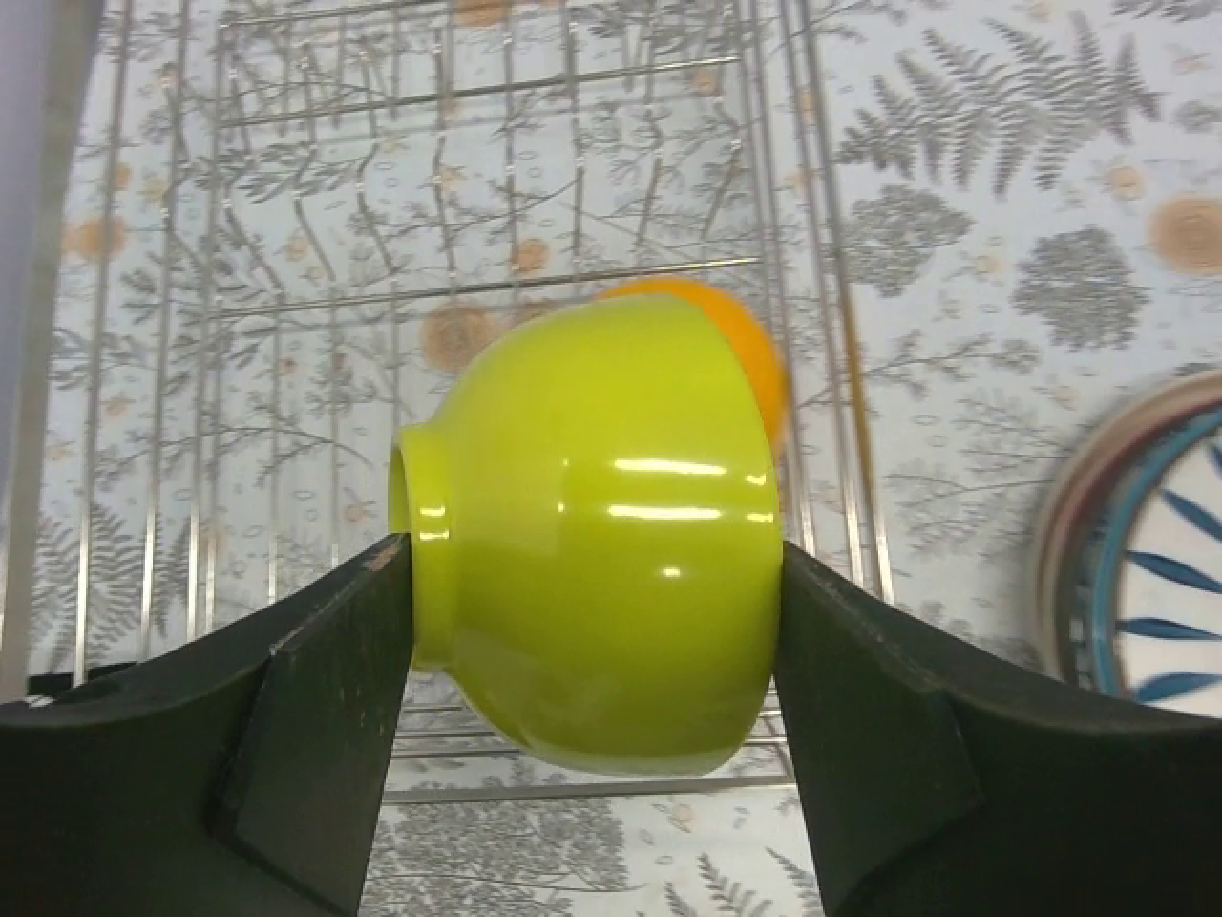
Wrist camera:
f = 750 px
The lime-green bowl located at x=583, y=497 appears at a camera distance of 0.13 m.
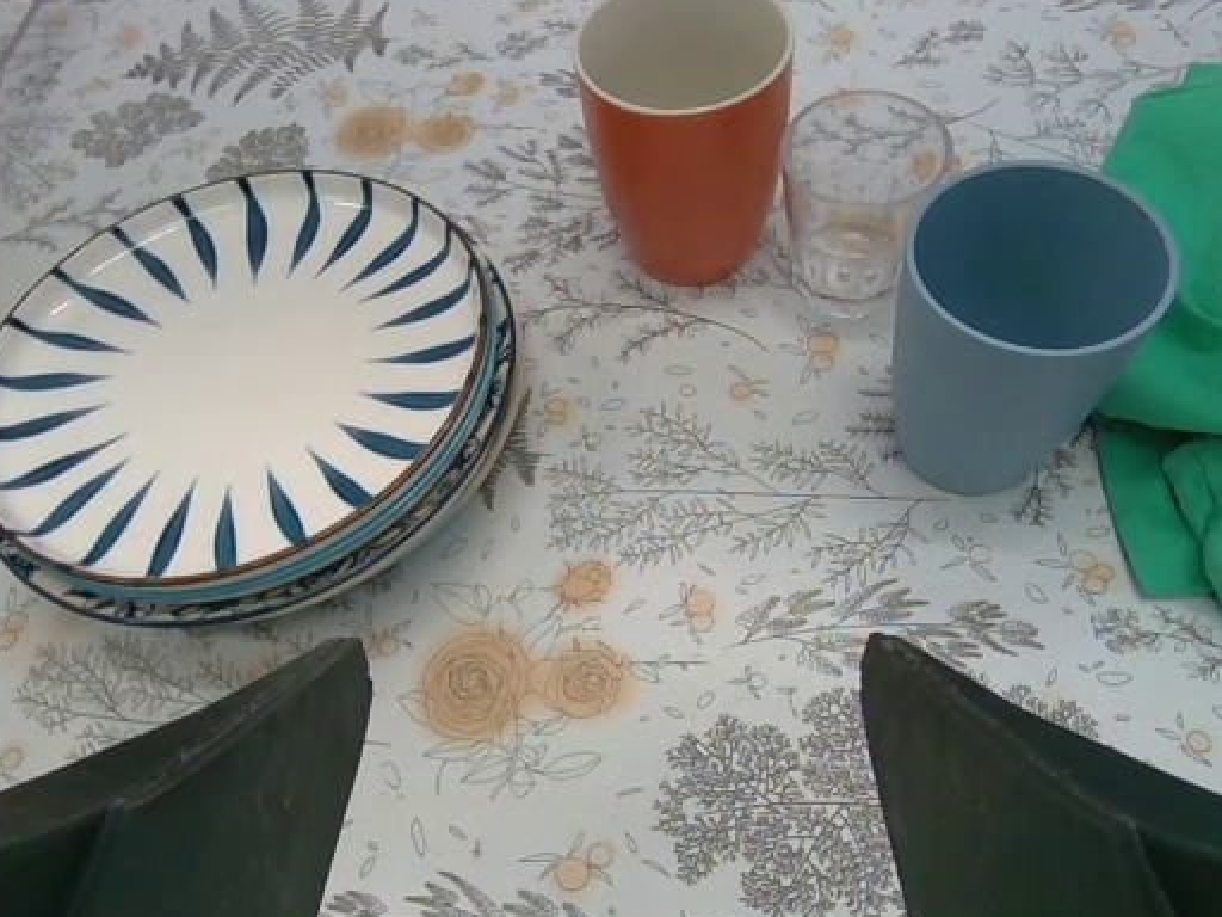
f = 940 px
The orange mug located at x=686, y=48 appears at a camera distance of 0.38 m.
